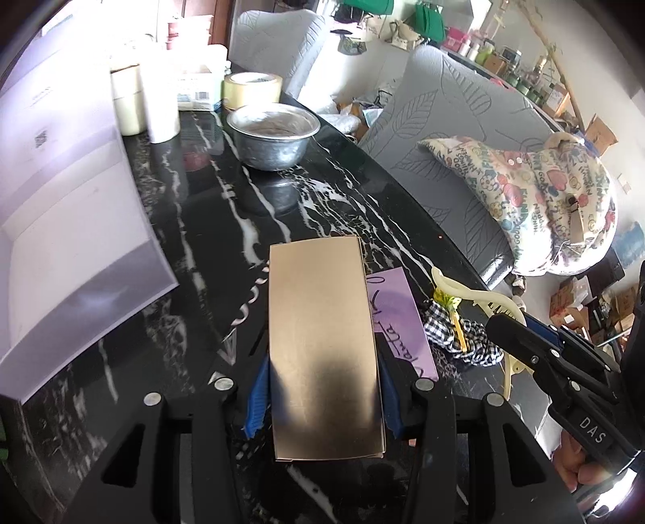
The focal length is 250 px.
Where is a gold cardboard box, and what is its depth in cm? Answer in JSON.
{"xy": [325, 391], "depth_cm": 8.9}
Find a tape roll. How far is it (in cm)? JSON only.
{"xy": [242, 88], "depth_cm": 29.7}
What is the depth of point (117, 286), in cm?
11.9
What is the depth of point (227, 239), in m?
0.200
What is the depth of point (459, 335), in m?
0.162
